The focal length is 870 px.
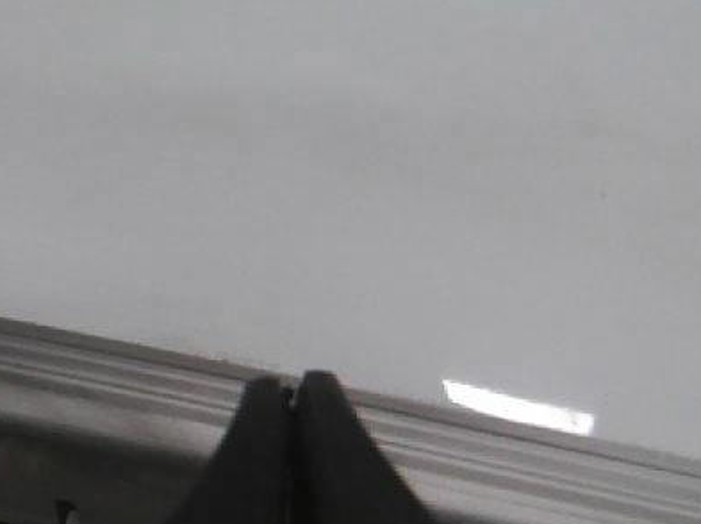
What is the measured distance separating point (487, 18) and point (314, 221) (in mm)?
56

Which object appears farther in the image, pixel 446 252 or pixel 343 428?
pixel 446 252

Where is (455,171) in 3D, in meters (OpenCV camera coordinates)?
(0.022, -0.019, 0.184)

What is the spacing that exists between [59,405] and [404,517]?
0.341ft

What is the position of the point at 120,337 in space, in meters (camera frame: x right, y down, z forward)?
(-0.049, 0.016, 0.184)

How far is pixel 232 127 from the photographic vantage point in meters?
0.184

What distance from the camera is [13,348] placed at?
17.4cm

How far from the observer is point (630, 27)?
0.180 meters

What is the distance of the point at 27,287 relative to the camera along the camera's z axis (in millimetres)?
186

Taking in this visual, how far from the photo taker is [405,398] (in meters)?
0.175

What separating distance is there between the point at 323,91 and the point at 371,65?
0.012m

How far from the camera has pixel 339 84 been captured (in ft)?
0.602

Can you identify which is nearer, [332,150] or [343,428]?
[343,428]

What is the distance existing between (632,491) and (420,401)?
41 millimetres

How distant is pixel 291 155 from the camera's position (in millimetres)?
184

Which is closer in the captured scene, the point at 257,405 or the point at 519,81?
the point at 257,405

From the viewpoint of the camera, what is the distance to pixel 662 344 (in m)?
0.186

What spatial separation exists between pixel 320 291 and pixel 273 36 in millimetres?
55

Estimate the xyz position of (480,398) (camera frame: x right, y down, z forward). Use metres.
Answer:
(0.026, 0.028, 0.182)

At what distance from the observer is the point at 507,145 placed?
0.184 meters

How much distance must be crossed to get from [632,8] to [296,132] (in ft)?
0.240
